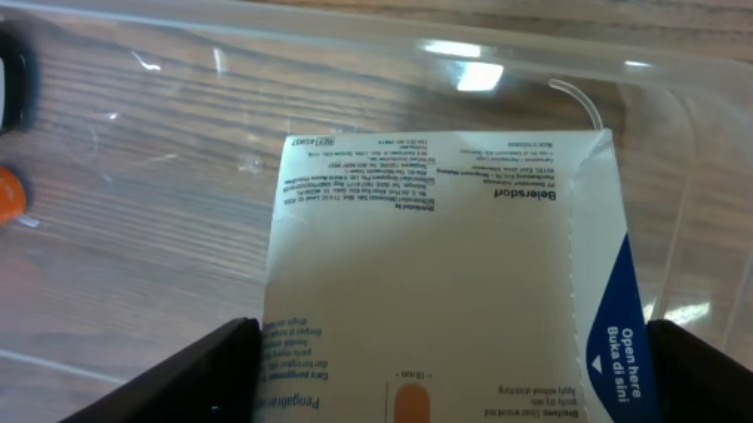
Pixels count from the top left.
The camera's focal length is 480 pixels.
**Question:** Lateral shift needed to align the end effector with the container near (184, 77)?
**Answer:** Left 111 mm

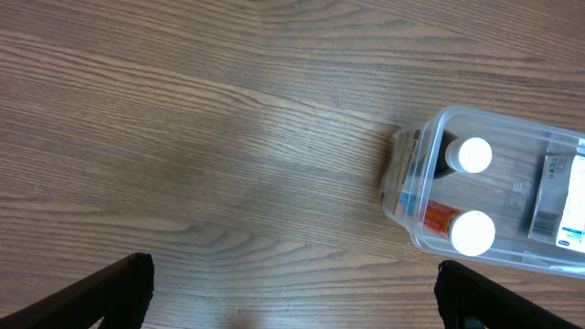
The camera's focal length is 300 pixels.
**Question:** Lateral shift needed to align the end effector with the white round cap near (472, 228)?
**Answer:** Right 133 mm

